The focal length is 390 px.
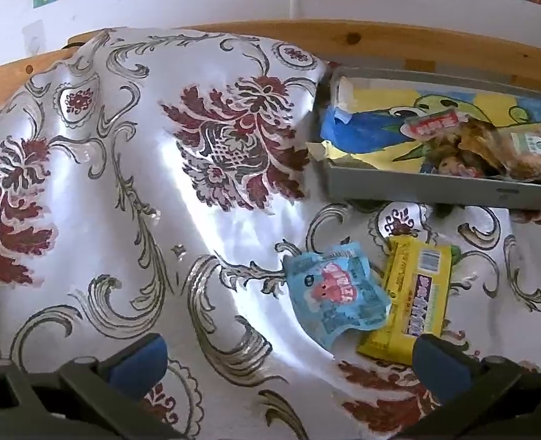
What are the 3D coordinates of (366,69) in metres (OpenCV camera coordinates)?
(0.132, -0.212, 0.500)

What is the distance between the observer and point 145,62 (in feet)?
1.300

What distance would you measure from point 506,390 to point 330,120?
343 mm

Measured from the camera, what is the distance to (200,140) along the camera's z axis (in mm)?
352

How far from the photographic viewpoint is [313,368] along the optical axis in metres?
0.206

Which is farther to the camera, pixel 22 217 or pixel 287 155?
pixel 287 155

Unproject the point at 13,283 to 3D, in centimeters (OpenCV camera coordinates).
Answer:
(-17.1, 3.9, 21.1)

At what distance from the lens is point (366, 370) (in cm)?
23.6

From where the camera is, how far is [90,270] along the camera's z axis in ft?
0.848

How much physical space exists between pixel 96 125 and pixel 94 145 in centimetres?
2.2

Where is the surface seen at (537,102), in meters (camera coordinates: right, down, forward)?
(0.398, -0.185, 0.457)

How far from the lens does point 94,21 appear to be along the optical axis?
0.622 m

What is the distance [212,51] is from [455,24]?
419 mm

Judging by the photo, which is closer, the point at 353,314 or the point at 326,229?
the point at 353,314

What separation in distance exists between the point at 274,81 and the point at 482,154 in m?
0.242

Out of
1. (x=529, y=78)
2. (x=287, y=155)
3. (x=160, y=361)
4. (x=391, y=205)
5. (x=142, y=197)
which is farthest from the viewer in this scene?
(x=529, y=78)

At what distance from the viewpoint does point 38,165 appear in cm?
29.2

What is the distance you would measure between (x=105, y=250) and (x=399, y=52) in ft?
1.609

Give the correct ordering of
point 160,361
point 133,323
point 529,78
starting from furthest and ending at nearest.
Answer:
1. point 529,78
2. point 133,323
3. point 160,361

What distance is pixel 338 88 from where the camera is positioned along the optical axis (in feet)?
1.597

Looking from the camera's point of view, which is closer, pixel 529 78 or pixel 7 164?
pixel 7 164

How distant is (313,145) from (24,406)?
0.965 ft

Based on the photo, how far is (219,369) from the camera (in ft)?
0.684
